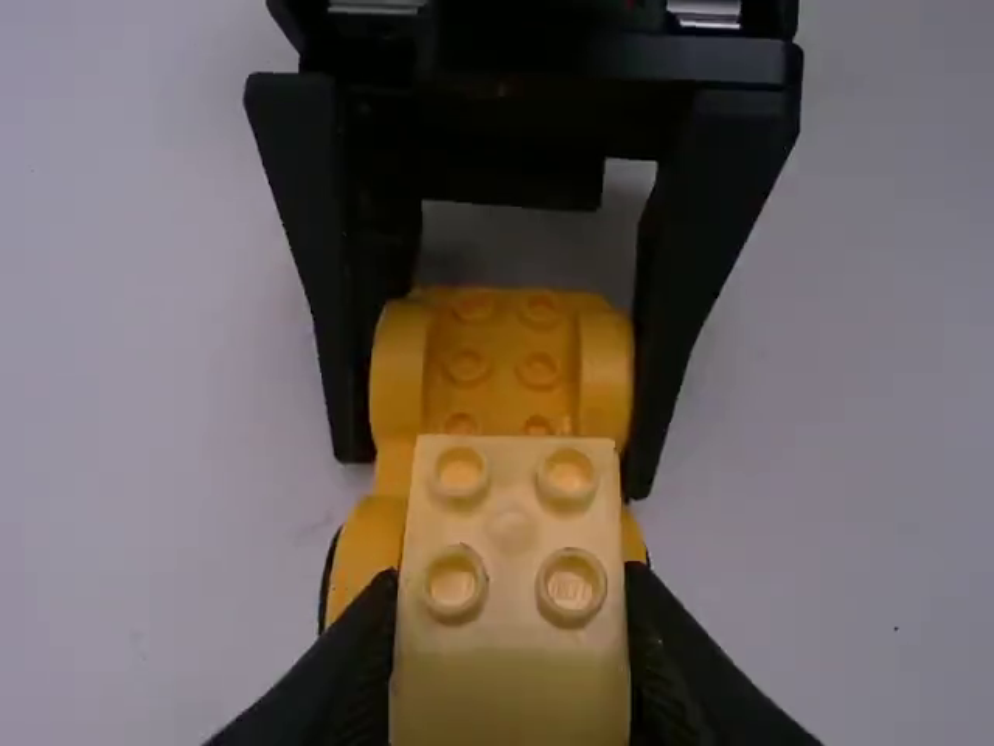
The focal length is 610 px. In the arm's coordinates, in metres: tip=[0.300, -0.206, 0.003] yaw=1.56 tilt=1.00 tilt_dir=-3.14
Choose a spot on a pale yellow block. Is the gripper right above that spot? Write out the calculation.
Pale yellow block: at (513, 521)
Spot straight below the gripper: (513, 599)
Offset right in the image ≈ 0.001 m
Offset up in the image ≈ 0.008 m
Image right, in the arm's axes = (cos(yaw), sin(yaw)) = (cos(1.56), sin(1.56)) = (0.011, 1.000)
Image up, in the arm's axes = (-sin(yaw), cos(yaw)) = (-1.000, 0.011)
Move = offset right × image right + offset up × image up = 0.001 × (0.011, 1.000) + 0.008 × (-1.000, 0.011) = (-0.008, 0.001) m
Goal = tip + move = (0.300, -0.206) + (-0.008, 0.001) = (0.292, -0.205) m
Length of the move = √((-0.008)² + 0.001²) = 0.008 m
Lined up (within 0.02 m)? 0.008 < 0.02, so yes
